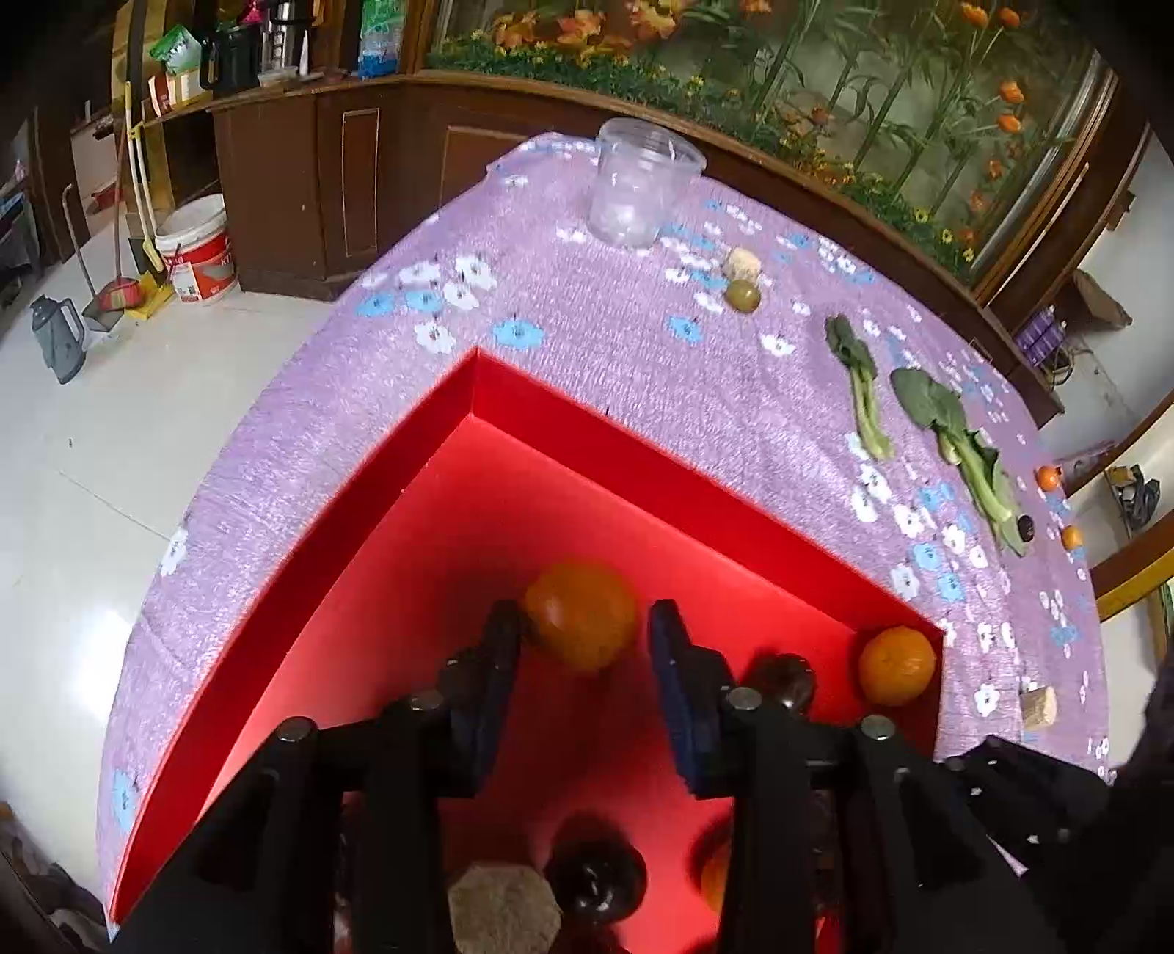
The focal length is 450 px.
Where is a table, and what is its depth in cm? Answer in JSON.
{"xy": [624, 353], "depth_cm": 23.0}
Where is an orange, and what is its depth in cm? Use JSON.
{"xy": [580, 613], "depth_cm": 10.5}
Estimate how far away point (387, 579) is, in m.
0.132
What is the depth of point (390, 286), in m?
0.209
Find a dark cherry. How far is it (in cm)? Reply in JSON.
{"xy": [789, 679], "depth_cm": 13.4}
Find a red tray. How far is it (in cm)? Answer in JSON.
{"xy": [309, 588], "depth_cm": 11.0}
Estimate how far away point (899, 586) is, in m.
0.201
